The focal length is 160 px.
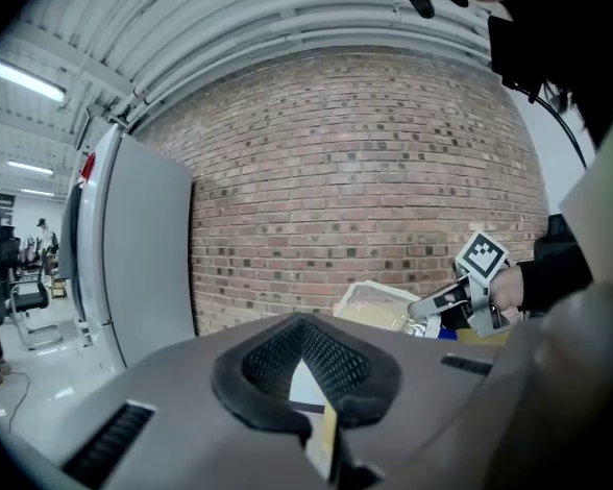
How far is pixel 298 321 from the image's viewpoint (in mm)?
99

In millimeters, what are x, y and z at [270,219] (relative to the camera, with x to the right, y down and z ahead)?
(-185, -132, 786)

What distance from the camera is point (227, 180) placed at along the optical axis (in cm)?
83.4

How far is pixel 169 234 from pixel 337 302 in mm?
957

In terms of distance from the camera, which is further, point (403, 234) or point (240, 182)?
point (240, 182)

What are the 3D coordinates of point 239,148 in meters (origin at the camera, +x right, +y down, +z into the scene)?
(-0.410, -0.593, 0.820)

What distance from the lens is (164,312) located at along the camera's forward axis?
628 mm

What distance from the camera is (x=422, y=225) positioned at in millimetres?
652

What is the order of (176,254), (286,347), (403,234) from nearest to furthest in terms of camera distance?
1. (286,347)
2. (403,234)
3. (176,254)

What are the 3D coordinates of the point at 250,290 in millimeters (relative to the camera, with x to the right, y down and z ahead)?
(-303, 250, 813)

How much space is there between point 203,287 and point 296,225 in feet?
2.357

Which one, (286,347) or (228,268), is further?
(228,268)

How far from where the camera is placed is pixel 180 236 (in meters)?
0.768

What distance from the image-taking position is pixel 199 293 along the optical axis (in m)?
0.885

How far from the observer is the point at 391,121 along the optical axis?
0.659 m

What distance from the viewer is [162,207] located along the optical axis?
0.630m

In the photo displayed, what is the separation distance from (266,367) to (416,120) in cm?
113.6

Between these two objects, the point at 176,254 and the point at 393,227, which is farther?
the point at 176,254

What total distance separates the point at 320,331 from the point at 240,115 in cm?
127.0

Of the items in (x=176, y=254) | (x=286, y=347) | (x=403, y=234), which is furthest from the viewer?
(x=176, y=254)

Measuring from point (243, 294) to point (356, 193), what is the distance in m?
0.795

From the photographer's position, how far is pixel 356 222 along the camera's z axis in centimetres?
71.0

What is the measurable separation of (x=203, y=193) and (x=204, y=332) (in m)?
0.941
